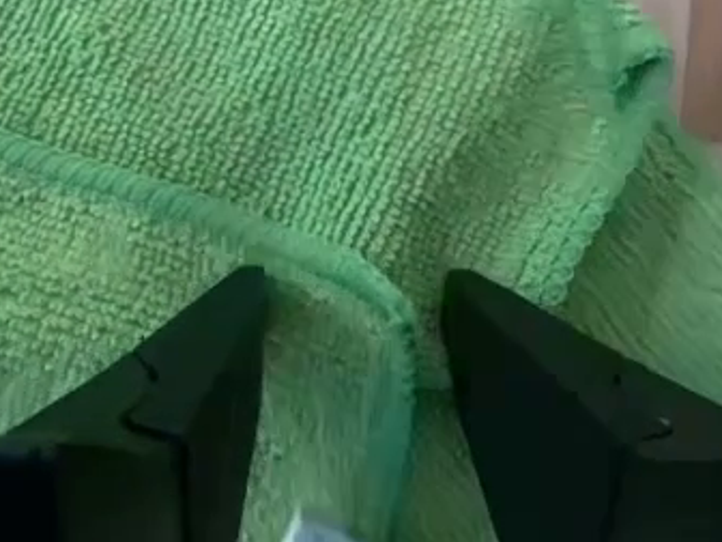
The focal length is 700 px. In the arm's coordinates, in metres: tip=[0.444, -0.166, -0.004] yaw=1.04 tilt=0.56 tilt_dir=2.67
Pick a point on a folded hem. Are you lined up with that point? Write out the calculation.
Folded hem: at (342, 274)
Where the gripper would land: (368, 304)
Offset right in the picture ~ -0.004 m
Offset up in the picture ~ 0.003 m
Picture right, in the arm's axes = (cos(yaw), sin(yaw)) = (cos(1.04), sin(1.04)) = (0.506, 0.862)
Picture up, in the arm's axes = (-sin(yaw), cos(yaw)) = (-0.862, 0.506)
Move = offset right * picture right + offset up * picture up = -0.004 * (0.506, 0.862) + 0.003 * (-0.862, 0.506) = (-0.005, -0.002) m
Goal = tip + move = (0.444, -0.166) + (-0.005, -0.002) = (0.439, -0.168) m
Length of the move = sqrt((-0.005)**2 + (-0.002)**2) = 0.005 m
Lined up (within 0.02 m)? 0.005 < 0.02, so yes
